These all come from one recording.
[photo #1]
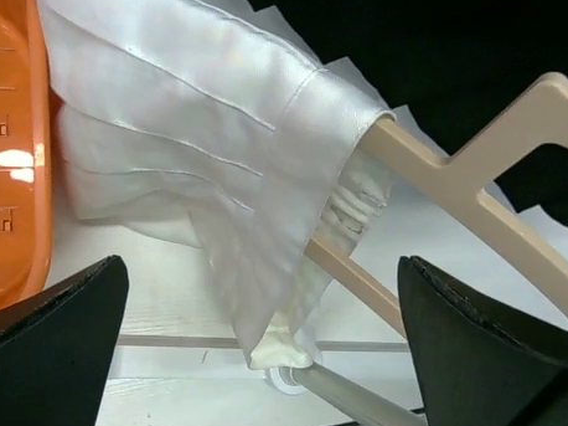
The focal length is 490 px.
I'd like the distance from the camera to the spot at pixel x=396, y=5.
35.5 cm.
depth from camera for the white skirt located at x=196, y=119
22.2 cm.
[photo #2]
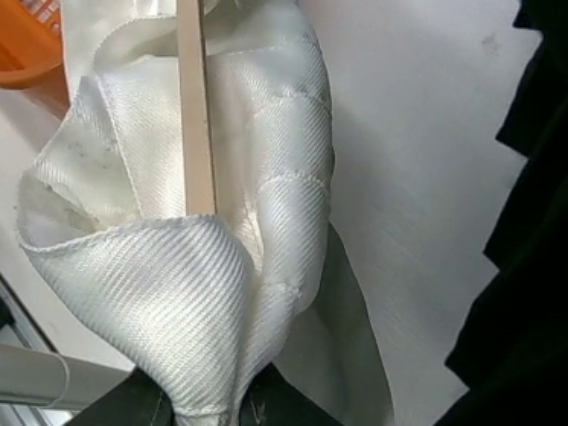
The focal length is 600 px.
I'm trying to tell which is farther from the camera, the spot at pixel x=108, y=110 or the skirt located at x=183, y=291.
The spot at pixel x=108, y=110.
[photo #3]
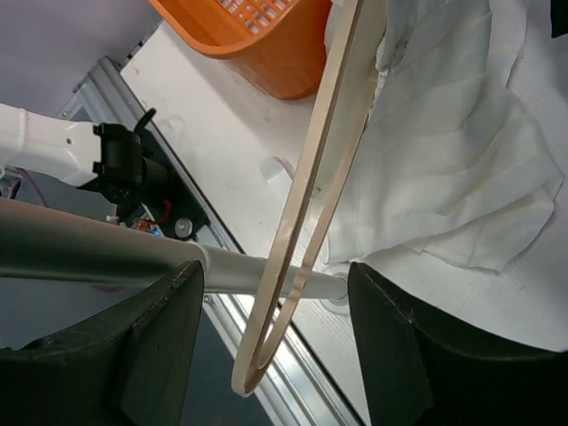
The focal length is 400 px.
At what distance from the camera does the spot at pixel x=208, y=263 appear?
16.8 cm.
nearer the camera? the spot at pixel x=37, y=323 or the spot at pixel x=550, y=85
The spot at pixel x=550, y=85.
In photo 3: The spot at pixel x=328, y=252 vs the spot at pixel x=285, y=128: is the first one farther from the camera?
No.
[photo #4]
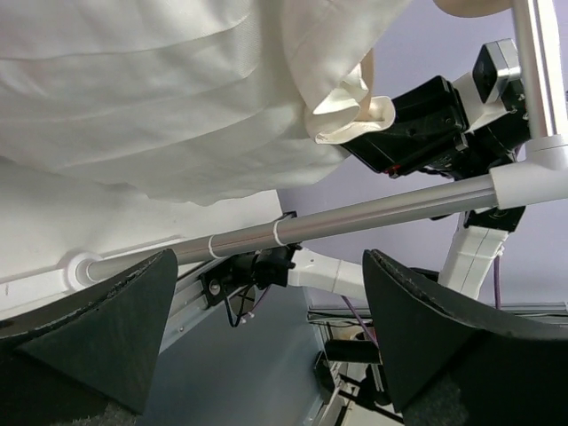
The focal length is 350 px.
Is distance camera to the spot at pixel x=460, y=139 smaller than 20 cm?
No.
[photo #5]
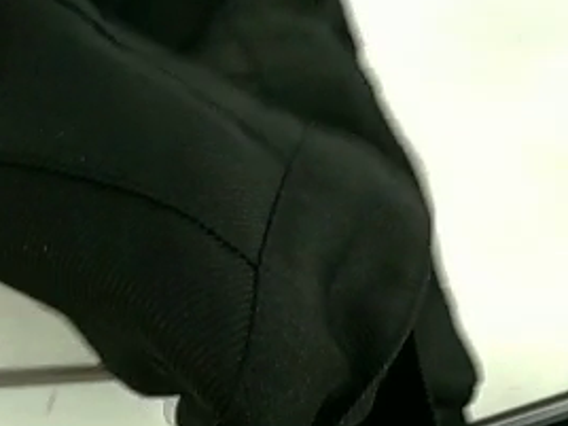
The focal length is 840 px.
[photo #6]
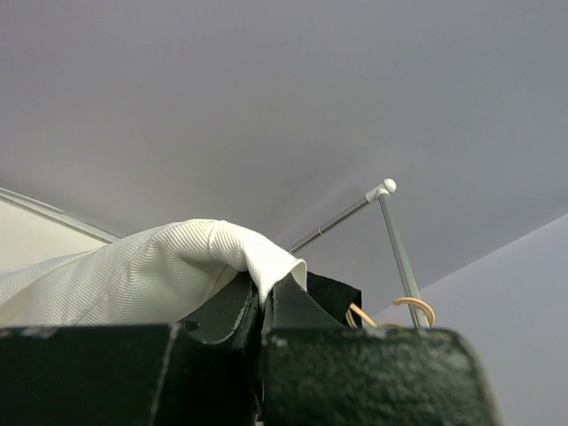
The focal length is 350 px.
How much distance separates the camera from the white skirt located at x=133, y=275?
15.8 cm.
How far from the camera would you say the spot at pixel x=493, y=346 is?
89.5 cm.
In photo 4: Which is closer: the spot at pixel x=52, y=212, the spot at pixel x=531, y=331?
The spot at pixel x=531, y=331.
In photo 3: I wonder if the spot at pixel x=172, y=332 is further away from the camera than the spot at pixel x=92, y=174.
No.
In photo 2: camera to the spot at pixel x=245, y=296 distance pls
10.5 cm.
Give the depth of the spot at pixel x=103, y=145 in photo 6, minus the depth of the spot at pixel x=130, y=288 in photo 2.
56.9 cm.
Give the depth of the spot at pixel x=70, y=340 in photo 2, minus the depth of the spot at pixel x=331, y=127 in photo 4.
22.9 cm.
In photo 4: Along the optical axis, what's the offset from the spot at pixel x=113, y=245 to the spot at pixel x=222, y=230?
21.8 cm.
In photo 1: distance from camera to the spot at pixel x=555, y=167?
42.7 cm.
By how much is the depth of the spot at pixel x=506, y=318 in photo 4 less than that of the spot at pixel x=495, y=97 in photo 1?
31.5 cm.
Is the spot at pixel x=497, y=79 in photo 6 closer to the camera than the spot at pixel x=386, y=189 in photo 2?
No.
